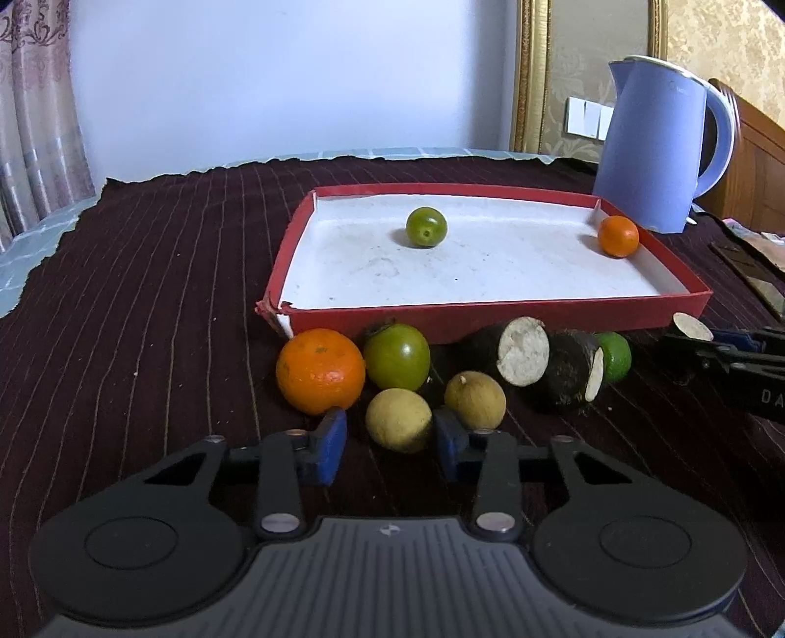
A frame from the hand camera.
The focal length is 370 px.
Imagine walking toward the camera from a point far beyond both objects along its line of sight. Which would you reach second, the blue kettle or the small orange @ (320, 368)?
(A) the small orange
(B) the blue kettle
-> A
A robot ignoring depth compares the image sizes of the blue kettle and the small orange @ (320, 368). Would it overestimate or underestimate the true size of the blue kettle relative to the small orange @ (320, 368)?
(A) overestimate
(B) underestimate
-> B
If the frame were rotated by two half-turns, where would the blue kettle sit relative to the small orange @ (320, 368), right or left?
(A) right
(B) left
-> A
If the small orange @ (320, 368) stays put and the blue kettle is nudged so they touch, which way is the blue kettle nudged, right or left, as the camera sees it?
(A) left
(B) right
-> A
